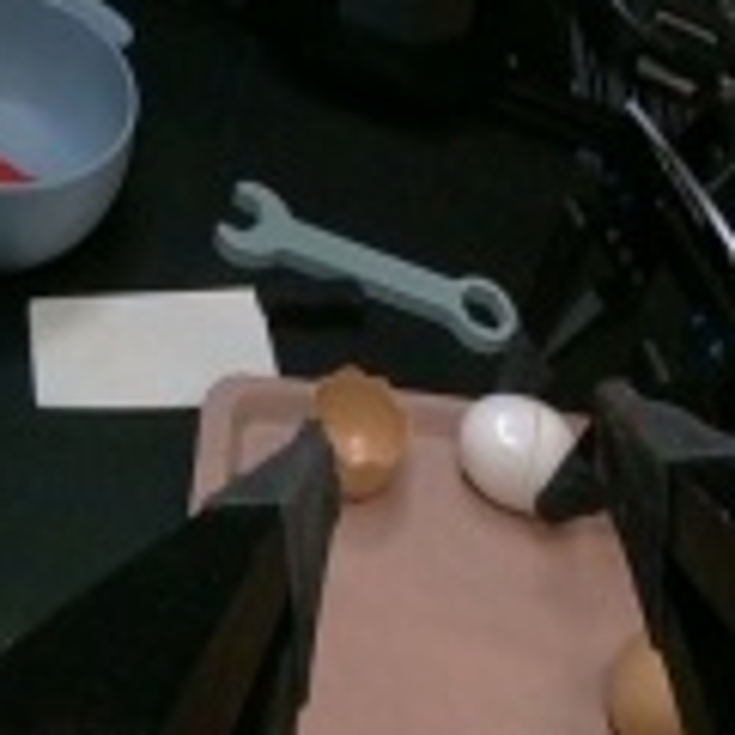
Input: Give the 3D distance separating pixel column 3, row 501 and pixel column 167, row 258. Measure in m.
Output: 0.128 metres
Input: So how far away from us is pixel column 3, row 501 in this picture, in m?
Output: 0.371 metres
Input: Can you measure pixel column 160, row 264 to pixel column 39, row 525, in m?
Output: 0.126 metres
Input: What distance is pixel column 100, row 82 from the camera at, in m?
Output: 0.455 metres
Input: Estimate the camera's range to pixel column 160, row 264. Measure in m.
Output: 0.463 metres
